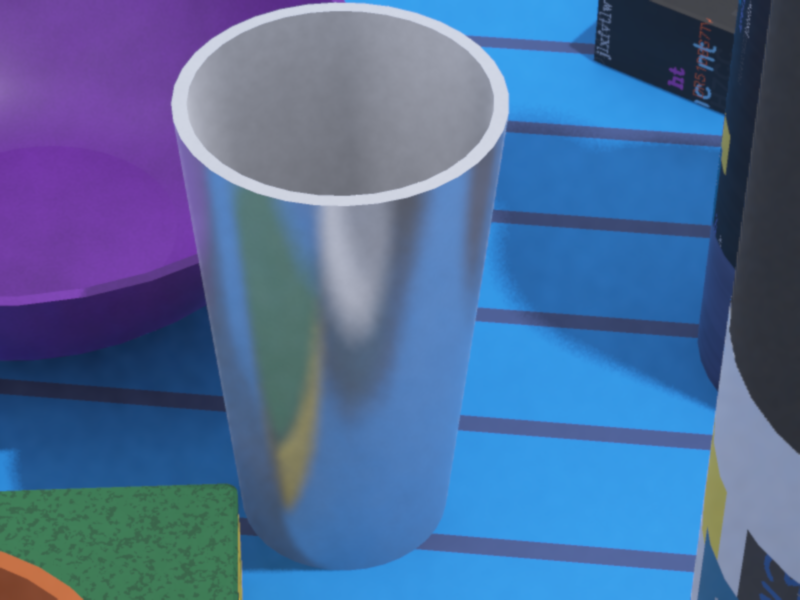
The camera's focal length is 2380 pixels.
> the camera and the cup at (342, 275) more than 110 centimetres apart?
nope
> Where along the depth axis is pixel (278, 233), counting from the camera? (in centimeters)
Somewhere near 46.4 centimetres.
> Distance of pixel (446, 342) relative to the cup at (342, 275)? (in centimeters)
It comes to 3.8 centimetres.
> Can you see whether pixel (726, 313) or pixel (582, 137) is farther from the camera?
I'd go with pixel (582, 137).
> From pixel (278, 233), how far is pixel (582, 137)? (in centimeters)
Around 21.2 centimetres, point to point.
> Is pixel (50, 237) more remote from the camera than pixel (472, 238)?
yep
